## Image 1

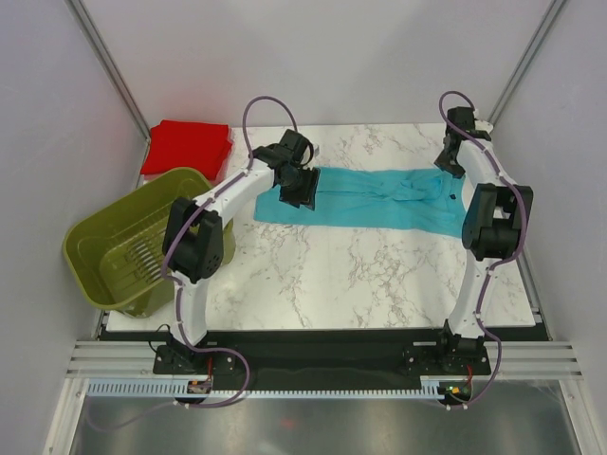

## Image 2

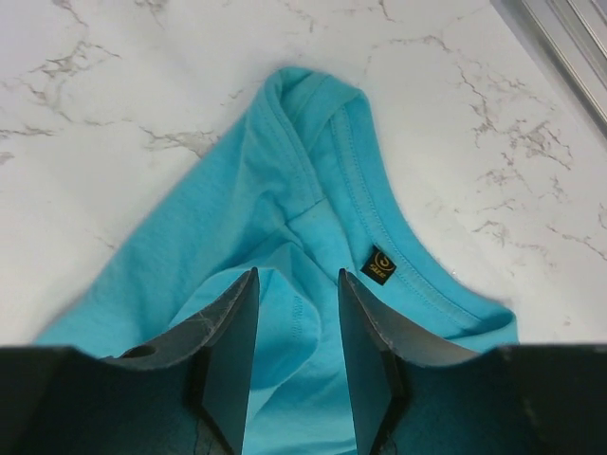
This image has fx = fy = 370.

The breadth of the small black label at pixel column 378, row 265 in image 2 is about 16 mm.
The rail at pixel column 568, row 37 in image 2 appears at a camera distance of 198 mm.
